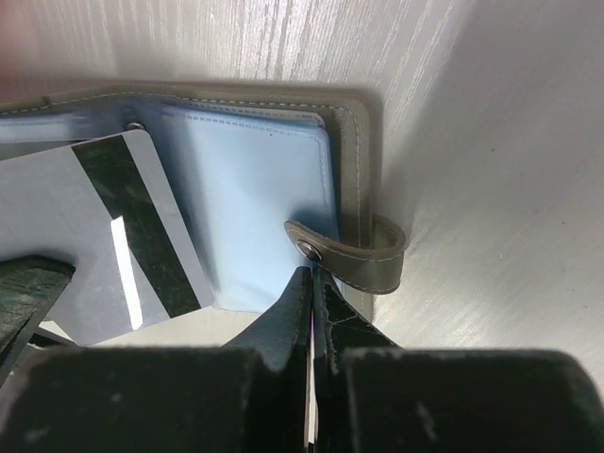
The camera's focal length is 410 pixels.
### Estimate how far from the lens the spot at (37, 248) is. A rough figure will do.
13 cm

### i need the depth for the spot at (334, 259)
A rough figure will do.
13 cm

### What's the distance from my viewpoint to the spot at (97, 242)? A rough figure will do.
14 cm

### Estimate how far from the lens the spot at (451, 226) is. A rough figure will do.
12 cm

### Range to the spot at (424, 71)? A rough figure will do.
10 cm

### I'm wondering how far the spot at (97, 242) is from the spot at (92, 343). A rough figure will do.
5 cm

